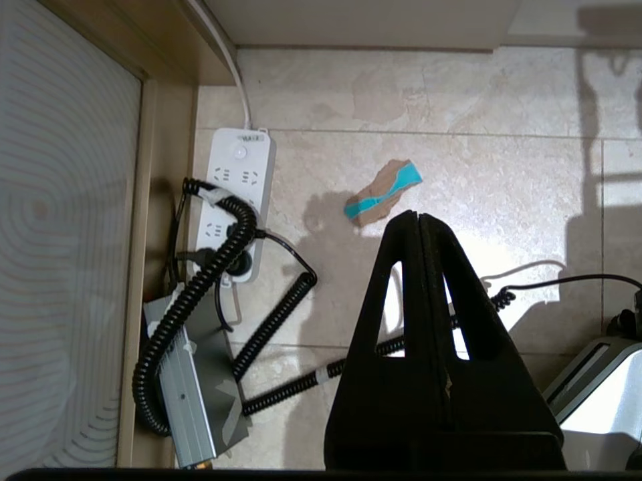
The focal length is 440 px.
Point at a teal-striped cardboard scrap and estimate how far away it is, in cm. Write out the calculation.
Position in the image: (383, 193)
Opposite edges: (351, 222), (414, 164)
Size in the image = sqrt((414 - 351)^2 + (222 - 164)^2) = 86 px
Real size ≈ 13.1 cm
Distance = focal length * real size / size in the image = 440 * 13.1 / 86 = 67.0 cm
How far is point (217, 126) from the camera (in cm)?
68.8
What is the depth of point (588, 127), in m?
0.670
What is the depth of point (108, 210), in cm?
53.0
